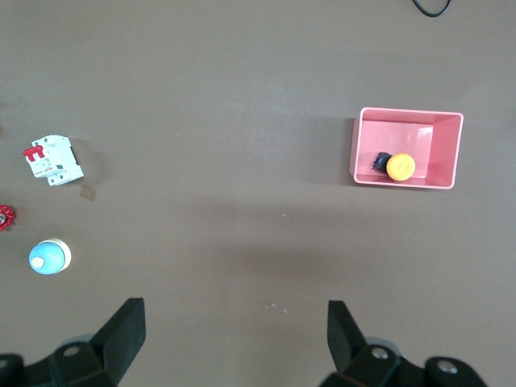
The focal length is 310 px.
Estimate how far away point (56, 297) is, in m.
0.588
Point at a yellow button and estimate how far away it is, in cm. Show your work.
Pixel: (400, 164)
Edges: (386, 167), (414, 167)
Span in pixels = 414 - 386 = 28 px
Actual span ≈ 3.9 cm
Depth = focal length × actual span / span in pixels = 310 × 3.9 / 28 = 43.2 cm
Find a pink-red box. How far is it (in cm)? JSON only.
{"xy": [425, 135], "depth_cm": 50.5}
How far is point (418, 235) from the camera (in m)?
0.528
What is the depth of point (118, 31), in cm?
51.9
